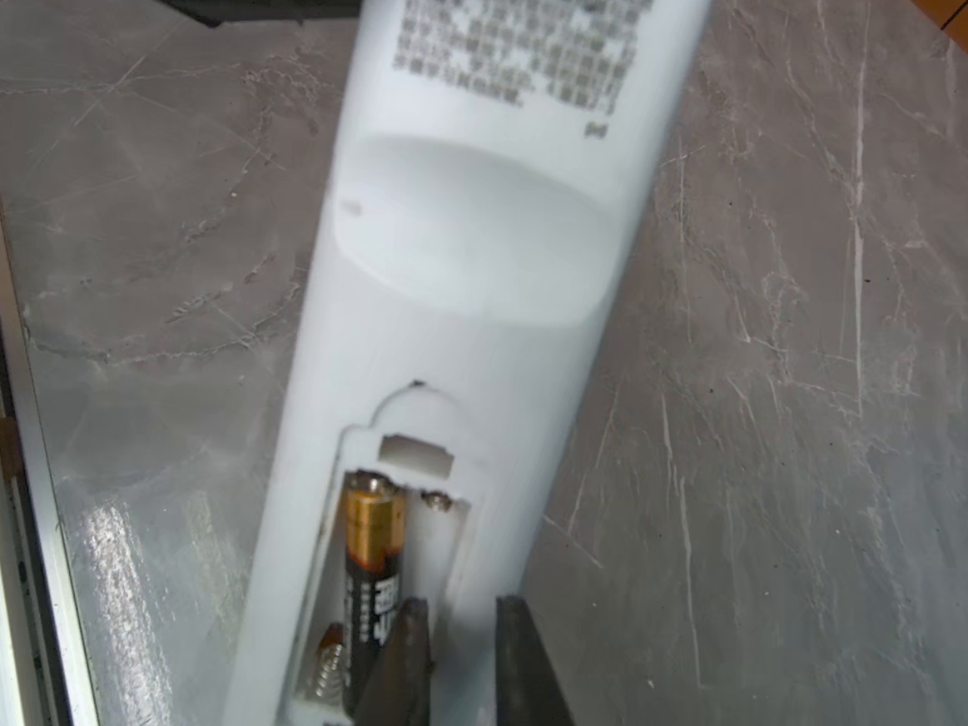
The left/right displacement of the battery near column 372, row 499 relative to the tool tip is 1.5 cm to the left.
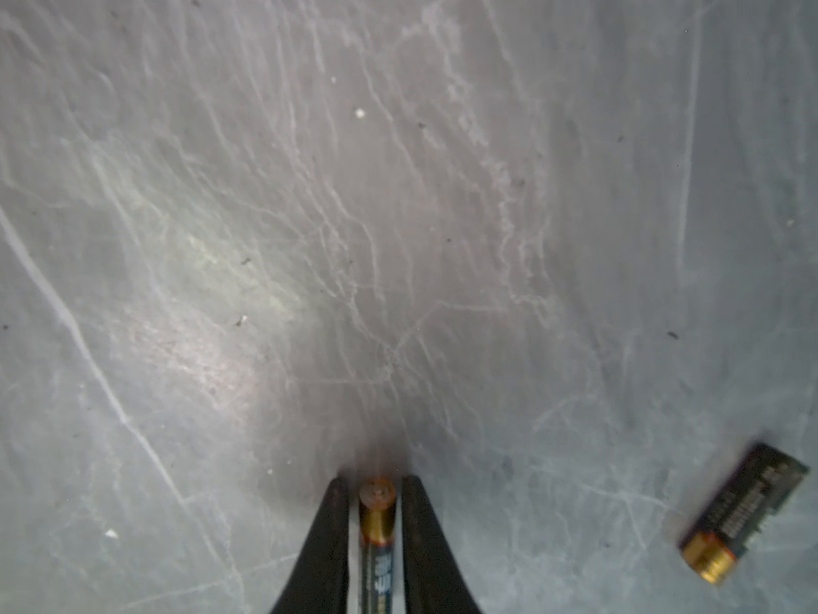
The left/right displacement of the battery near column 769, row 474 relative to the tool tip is 11.5 cm to the right.
